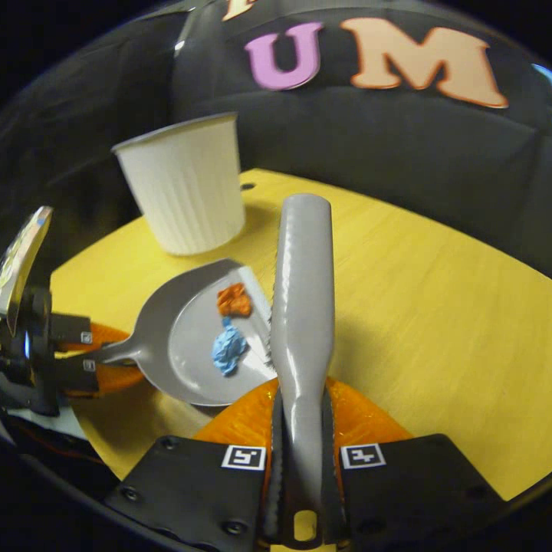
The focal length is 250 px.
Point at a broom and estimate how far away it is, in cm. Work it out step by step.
Location: (303, 307)
Endpoints: (271, 352), (331, 352)
Apparent span = 331 - 271 = 60 px
Physical span ≈ 2.8 cm
Distance = focal length * physical span / apparent span = 250 * 2.8 / 60 = 11.7 cm
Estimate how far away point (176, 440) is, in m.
0.068
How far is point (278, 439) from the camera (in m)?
0.082
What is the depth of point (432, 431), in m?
0.175
